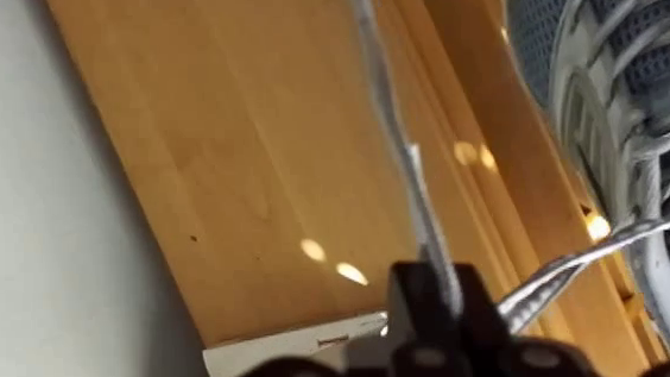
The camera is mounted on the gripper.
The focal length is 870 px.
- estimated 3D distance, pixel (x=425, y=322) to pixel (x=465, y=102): 333 mm
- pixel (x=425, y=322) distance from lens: 141 mm
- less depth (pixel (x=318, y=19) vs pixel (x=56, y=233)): Pixel (x=318, y=19)
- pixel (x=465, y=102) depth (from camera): 463 mm
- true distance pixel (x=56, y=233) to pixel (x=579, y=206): 320 mm
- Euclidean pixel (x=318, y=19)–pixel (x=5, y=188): 225 mm
